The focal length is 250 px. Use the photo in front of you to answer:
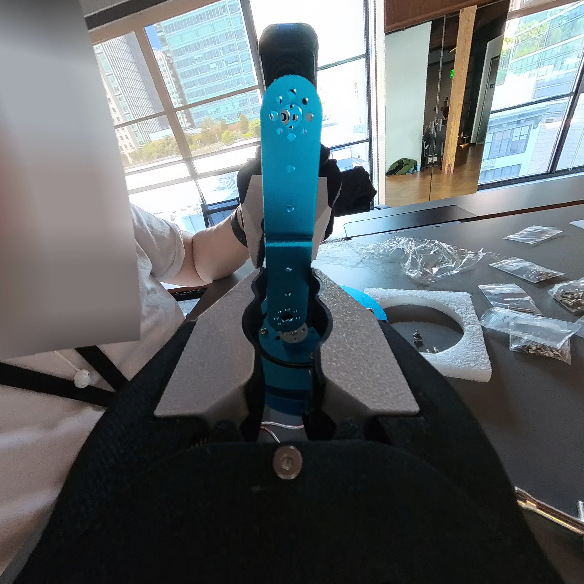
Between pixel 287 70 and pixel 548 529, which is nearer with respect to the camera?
pixel 548 529

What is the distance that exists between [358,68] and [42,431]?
3.747 m

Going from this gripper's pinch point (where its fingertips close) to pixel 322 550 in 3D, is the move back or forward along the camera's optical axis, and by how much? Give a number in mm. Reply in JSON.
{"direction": "back", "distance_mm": 114}

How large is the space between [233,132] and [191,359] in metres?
3.771

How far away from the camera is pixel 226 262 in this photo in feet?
1.448

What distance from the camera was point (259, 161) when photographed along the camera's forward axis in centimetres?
23.4

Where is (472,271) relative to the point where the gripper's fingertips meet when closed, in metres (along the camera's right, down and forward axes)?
(0.249, -0.015, 0.183)

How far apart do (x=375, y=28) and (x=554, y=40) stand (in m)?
1.912

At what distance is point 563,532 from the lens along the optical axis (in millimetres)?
129

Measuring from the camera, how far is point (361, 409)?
64mm

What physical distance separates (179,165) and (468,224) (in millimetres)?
3865

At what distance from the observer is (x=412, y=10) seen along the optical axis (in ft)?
7.271

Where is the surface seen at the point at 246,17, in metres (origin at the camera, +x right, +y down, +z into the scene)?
(-0.471, -2.823, 2.520)

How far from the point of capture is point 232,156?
330.1 centimetres

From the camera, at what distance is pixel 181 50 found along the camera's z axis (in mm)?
2743

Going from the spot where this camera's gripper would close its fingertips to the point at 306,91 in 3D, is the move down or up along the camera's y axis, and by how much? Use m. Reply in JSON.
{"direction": "up", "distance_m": 0.063}

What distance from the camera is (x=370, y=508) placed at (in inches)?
1.73

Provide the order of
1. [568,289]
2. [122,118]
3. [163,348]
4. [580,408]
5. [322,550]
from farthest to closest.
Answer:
1. [122,118]
2. [568,289]
3. [580,408]
4. [163,348]
5. [322,550]

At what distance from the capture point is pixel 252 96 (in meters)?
2.929

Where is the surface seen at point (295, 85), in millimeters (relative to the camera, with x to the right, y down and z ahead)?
(1, -79, 93)

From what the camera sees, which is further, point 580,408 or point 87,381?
point 87,381

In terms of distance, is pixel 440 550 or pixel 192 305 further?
pixel 192 305

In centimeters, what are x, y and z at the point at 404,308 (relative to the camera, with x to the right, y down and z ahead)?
(13.9, 2.0, 30.1)

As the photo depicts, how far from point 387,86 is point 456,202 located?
2.819 m

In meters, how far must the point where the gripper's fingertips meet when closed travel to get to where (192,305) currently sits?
0.784

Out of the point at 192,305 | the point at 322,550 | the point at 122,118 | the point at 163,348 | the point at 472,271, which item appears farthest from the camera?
the point at 122,118

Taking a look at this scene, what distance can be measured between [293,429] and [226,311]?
5.99 inches
